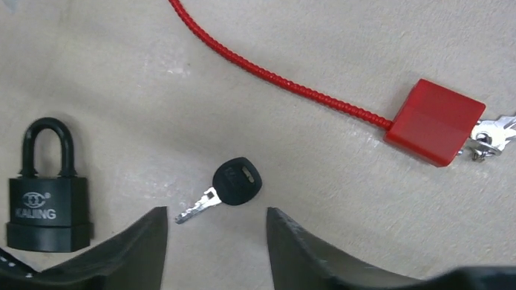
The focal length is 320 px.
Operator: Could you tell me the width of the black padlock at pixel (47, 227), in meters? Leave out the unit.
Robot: 0.050
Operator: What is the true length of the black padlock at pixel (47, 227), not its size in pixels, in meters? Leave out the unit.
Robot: 0.088
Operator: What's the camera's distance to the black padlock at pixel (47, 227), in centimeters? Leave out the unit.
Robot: 20.6
